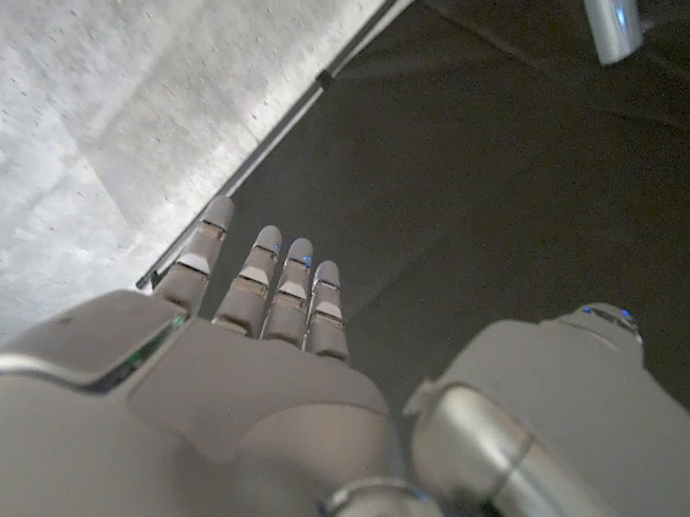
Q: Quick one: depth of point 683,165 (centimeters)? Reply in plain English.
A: In camera coordinates, point 683,165 has a depth of 36.0 cm.
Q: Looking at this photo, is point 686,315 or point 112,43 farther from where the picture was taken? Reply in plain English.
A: In this photo, of point 686,315 and point 112,43, the more distant one is point 112,43.
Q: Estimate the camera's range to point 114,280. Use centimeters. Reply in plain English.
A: Seen from the camera, point 114,280 lies at a depth of 74.4 cm.
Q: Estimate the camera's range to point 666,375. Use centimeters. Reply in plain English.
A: In camera coordinates, point 666,375 has a depth of 30.4 cm.
